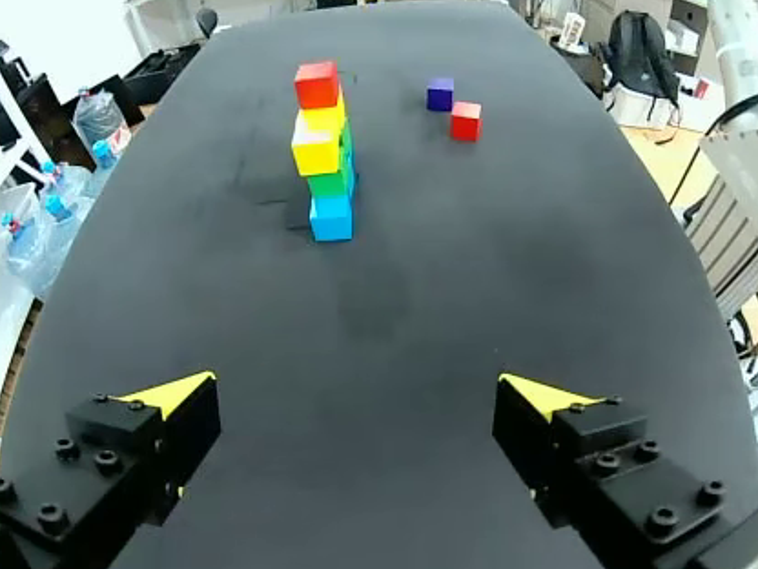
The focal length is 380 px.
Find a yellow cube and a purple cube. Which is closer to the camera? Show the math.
Yellow cube: at (314, 148), depth: about 27.9 cm
Purple cube: at (440, 93), depth: about 42.2 cm
Depths: 27.9 < 42.2
Closer: yellow cube
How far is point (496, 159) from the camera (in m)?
0.375
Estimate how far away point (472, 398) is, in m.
0.231
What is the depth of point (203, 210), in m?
0.379
